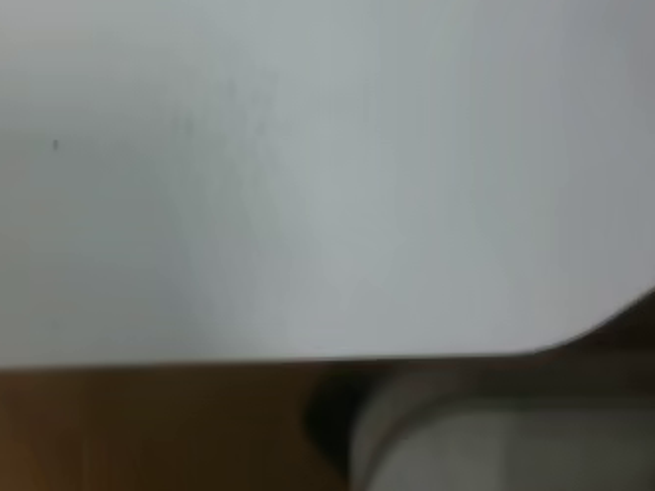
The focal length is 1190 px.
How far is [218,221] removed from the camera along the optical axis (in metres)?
0.311

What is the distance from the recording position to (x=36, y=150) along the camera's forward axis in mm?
307

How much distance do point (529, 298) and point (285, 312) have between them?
6.5 centimetres

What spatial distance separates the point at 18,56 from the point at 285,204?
78 mm

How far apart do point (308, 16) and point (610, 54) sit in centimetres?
7.9

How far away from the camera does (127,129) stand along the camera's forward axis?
12.08 inches

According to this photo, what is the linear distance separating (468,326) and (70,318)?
0.105 metres

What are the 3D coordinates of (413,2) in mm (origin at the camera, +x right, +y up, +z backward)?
(22, 63, -306)

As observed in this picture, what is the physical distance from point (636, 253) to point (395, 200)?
0.065m

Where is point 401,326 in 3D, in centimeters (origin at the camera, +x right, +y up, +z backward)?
(2.0, -2.1, -31.8)

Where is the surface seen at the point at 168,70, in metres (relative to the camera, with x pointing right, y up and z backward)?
(-0.041, 0.045, -0.305)

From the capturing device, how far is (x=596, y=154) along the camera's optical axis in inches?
12.39

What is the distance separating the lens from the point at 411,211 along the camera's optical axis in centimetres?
31.4

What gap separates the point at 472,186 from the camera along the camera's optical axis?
314mm

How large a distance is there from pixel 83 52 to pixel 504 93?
4.31 inches

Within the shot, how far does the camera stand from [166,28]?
30.4 cm

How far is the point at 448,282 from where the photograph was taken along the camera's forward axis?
0.317 metres

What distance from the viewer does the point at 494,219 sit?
31.5 cm
